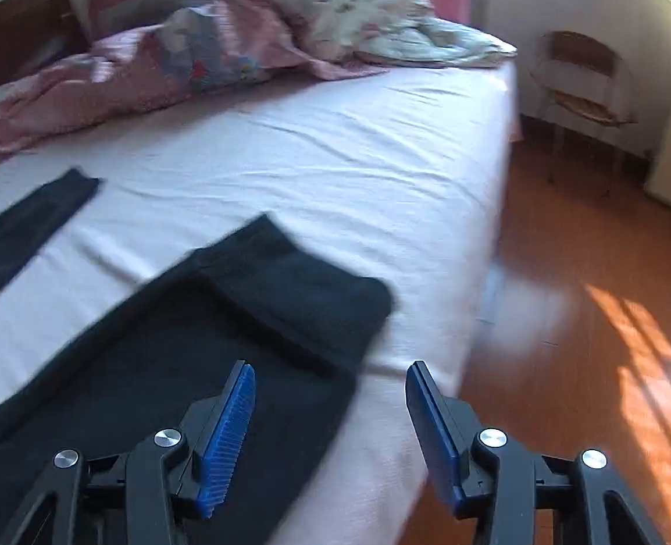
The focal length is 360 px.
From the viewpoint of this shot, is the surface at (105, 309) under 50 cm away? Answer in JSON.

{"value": true}

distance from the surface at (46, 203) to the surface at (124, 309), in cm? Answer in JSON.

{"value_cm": 24.8}

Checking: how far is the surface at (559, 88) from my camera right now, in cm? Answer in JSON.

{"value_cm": 113.6}

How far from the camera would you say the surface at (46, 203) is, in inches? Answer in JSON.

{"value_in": 11.6}

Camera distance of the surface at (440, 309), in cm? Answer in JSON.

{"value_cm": 21.3}

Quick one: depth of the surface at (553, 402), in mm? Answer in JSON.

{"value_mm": 591}

